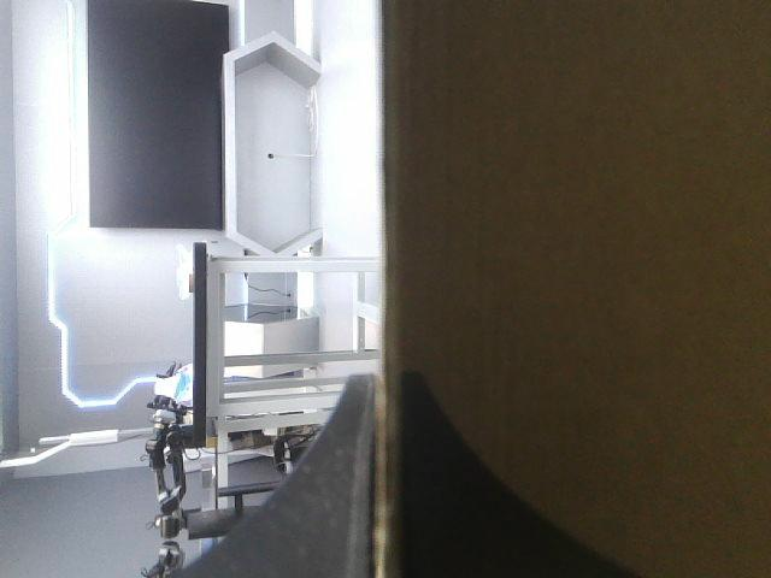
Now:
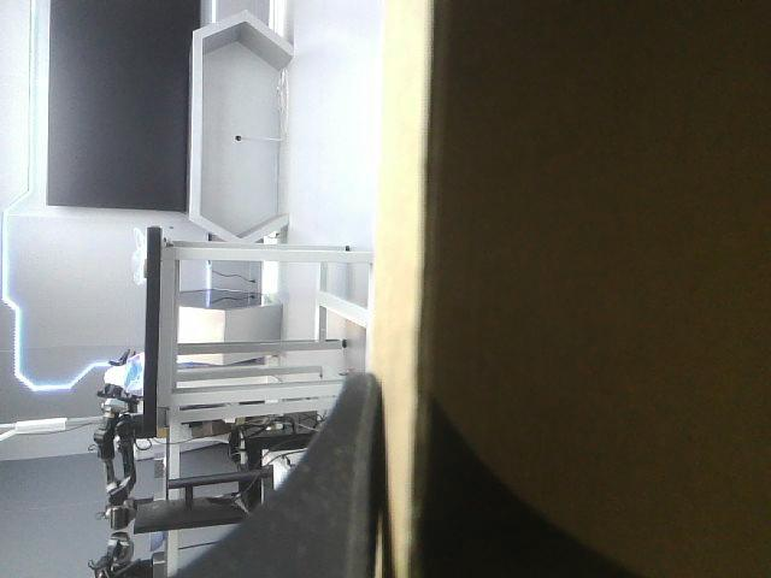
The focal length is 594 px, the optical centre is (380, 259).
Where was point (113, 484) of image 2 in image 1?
[165, 493]
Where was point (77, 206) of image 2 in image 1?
[118, 227]
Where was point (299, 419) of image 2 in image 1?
hidden
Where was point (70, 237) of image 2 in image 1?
[112, 258]
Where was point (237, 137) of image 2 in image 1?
[270, 155]
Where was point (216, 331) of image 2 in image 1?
[254, 344]
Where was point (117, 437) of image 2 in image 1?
[167, 448]
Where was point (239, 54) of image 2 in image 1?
[268, 74]
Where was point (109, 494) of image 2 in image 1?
[160, 503]
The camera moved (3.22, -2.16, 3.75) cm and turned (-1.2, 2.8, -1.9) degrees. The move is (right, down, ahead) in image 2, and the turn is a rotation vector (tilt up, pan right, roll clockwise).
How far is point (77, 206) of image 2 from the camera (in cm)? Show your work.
Match in image 1: (118, 227)
Lens distortion: small
Without the rotation = (118, 227) rotated by (1.2, -2.8, 1.9) degrees = (84, 204)
Parallax in x = 84 - 77 = 7 px, too small to triangulate
Depth ≈ 545.9 cm
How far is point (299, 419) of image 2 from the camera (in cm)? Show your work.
Match in image 1: hidden, so can't triangulate
Depth ≈ 311.2 cm
